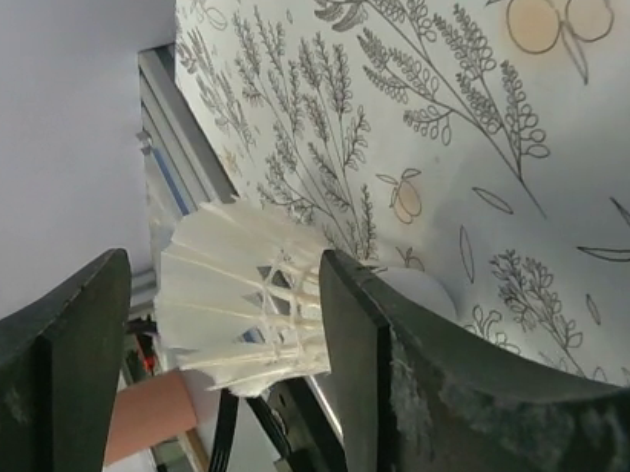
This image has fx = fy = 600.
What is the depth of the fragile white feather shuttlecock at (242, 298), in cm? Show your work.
Real span ≈ 5.9 cm
Opposite edges: (242, 199), (242, 394)
Span in the image = 394 − 199 = 195 px
Distance = focal length × real span / span in the image = 600 × 5.9 / 195 = 18.2 cm
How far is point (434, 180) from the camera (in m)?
0.142
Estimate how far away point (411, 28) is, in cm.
13.4
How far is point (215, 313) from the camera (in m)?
0.177
